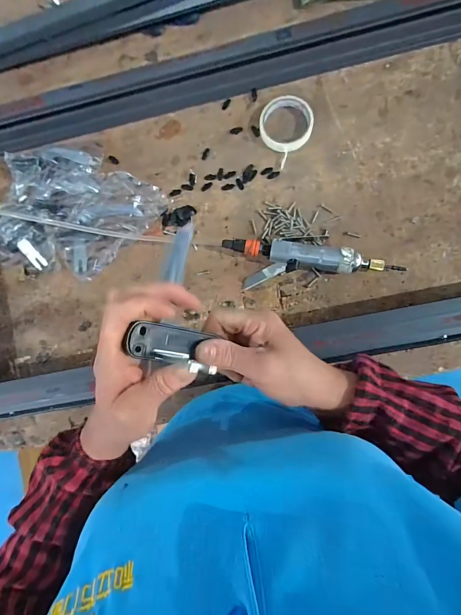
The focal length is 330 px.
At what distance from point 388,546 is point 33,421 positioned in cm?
64.0

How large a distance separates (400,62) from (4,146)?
2.379ft

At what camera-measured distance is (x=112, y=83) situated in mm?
569

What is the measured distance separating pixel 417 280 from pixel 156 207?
0.46 metres

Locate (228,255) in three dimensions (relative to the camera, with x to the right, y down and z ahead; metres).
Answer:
(-0.004, -0.093, 0.584)

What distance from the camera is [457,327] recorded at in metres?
0.49

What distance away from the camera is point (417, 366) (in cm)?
53.7

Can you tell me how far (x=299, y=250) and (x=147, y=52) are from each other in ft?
1.57

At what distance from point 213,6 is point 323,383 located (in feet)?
2.29

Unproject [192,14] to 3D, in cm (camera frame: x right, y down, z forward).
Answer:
(-7.1, -53.7, 60.1)

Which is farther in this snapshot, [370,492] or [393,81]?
[393,81]

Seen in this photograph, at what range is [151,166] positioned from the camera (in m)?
0.60

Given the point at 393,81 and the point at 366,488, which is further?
the point at 393,81

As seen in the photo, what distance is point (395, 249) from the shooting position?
54.5 cm

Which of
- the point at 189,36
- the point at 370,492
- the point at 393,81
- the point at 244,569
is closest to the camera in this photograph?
the point at 244,569

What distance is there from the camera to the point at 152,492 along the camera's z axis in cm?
25.1

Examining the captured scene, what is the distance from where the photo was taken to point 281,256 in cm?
53.5

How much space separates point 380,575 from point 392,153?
58.6cm

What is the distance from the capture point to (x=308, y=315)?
559 mm

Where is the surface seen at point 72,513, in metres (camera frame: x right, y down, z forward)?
(-0.139, 0.180, 0.287)

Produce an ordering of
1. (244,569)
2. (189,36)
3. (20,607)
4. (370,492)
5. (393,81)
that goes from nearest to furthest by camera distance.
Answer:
(244,569) → (370,492) → (20,607) → (393,81) → (189,36)

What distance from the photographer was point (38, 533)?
0.929 feet

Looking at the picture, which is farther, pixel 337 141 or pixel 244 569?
pixel 337 141
